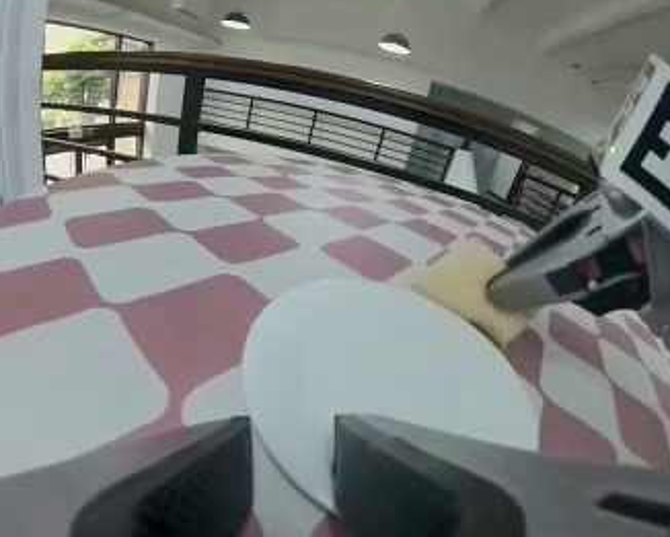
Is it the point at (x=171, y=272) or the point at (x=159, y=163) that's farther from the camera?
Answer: Between the point at (x=171, y=272) and the point at (x=159, y=163), the more distant from the lens is the point at (x=159, y=163).
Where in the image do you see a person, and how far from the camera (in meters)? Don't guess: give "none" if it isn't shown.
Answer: none
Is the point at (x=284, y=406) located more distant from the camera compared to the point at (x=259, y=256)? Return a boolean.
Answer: false
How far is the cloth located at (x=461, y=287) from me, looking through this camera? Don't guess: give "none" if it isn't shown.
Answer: Relative to the camera, the cloth located at (x=461, y=287) sits at a depth of 0.242 m.
